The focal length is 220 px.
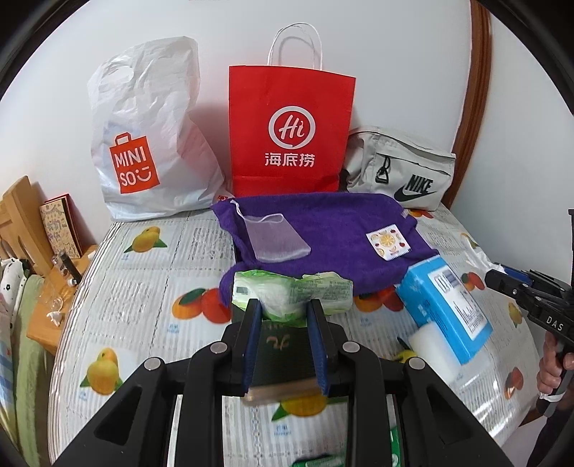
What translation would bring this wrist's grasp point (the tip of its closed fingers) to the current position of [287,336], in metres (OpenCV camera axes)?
(0.004, 0.042, 0.055)

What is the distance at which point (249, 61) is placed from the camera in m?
0.342

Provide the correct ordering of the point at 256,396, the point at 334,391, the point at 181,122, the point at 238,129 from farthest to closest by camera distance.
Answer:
the point at 238,129
the point at 181,122
the point at 256,396
the point at 334,391

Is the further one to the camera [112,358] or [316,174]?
[316,174]

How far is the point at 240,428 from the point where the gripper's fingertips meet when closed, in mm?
153

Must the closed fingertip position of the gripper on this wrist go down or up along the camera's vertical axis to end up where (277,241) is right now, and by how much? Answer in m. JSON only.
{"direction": "up", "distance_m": 0.047}

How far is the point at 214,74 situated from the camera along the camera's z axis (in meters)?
0.348

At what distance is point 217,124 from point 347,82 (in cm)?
29.6

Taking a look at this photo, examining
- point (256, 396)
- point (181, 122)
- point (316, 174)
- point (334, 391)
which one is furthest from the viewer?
point (316, 174)

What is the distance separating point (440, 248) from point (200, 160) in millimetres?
524

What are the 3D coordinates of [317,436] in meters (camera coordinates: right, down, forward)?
(0.034, 0.189, 0.162)

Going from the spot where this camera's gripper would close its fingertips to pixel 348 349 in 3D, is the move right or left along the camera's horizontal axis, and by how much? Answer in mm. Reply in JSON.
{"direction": "right", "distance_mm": 24}

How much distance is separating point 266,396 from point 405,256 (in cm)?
31.4

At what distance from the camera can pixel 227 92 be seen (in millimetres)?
383

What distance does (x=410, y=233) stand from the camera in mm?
373

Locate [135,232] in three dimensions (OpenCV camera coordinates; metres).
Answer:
(-0.281, -0.032, 0.350)

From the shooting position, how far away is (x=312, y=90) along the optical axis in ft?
1.027

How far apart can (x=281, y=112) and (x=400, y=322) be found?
1.282 ft

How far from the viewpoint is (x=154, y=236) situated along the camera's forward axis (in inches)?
13.65

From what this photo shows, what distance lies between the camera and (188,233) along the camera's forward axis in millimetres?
362

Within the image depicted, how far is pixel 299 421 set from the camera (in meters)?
0.175

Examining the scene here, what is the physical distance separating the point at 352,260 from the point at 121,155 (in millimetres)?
417

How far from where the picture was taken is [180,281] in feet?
0.947

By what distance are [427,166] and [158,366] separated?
1.974 ft

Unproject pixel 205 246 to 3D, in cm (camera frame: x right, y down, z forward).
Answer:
(-12.7, -0.5, 34.4)

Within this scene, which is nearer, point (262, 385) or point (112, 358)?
point (262, 385)

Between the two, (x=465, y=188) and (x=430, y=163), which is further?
(x=465, y=188)
